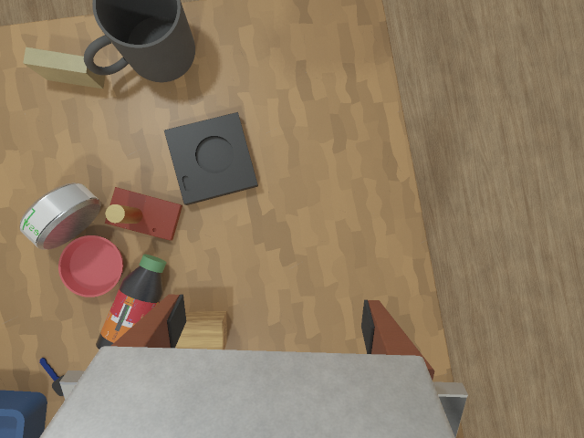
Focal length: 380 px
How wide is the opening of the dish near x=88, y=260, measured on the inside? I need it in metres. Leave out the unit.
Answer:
0.07
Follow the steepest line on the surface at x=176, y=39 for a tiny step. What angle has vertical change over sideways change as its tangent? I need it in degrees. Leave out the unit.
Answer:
90
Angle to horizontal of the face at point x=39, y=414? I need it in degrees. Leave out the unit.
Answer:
90
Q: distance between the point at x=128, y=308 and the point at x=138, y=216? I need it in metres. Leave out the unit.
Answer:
0.11
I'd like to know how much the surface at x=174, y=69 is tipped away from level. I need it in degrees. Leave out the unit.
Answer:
89
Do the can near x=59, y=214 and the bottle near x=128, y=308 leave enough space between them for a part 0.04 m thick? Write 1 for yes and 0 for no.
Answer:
1
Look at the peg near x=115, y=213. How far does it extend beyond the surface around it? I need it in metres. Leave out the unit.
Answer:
0.07
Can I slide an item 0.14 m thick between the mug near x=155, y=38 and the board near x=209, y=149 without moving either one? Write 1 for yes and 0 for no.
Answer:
0
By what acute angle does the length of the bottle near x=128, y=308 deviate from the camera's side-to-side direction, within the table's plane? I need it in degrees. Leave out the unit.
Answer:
68
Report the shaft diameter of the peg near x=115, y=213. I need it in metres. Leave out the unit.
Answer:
0.02
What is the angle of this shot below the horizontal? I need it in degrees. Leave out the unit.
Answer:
85
